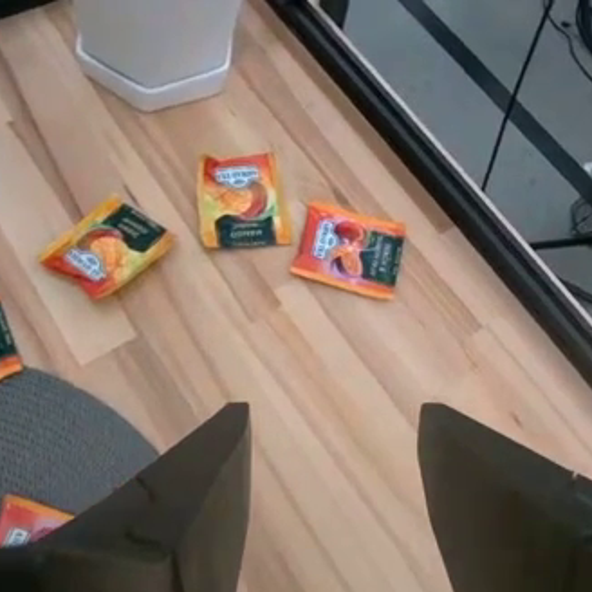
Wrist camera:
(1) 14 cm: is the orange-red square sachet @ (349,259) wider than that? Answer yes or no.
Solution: no
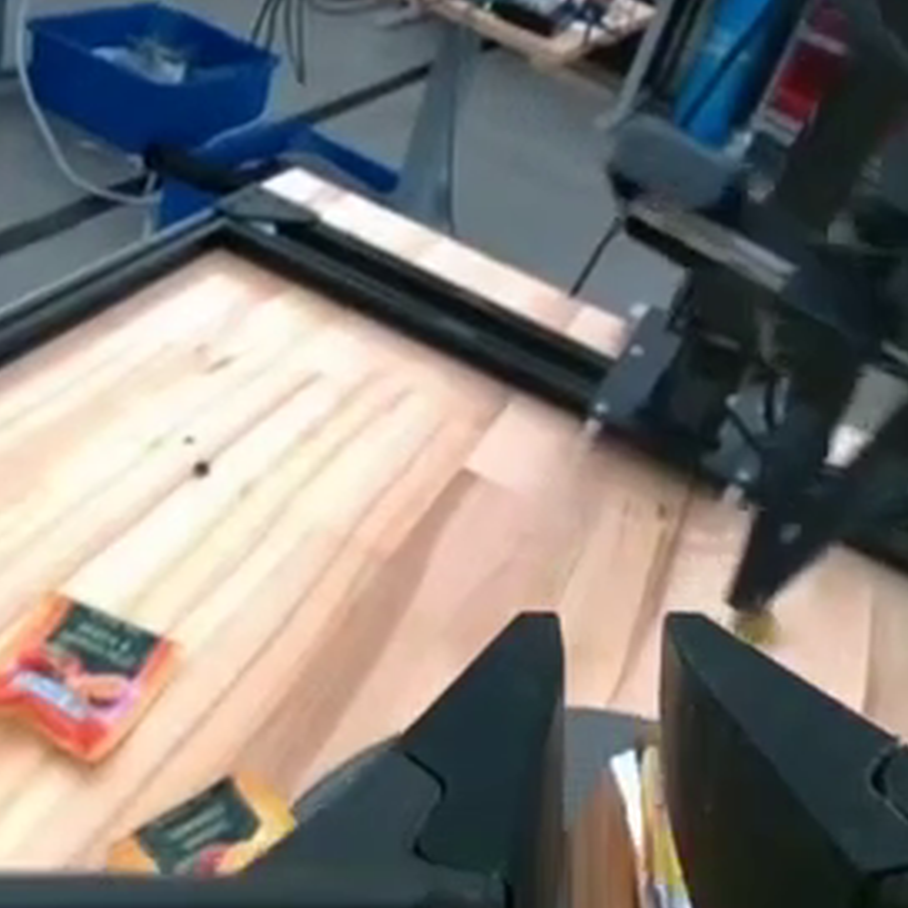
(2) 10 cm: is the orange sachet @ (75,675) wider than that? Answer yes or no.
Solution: no
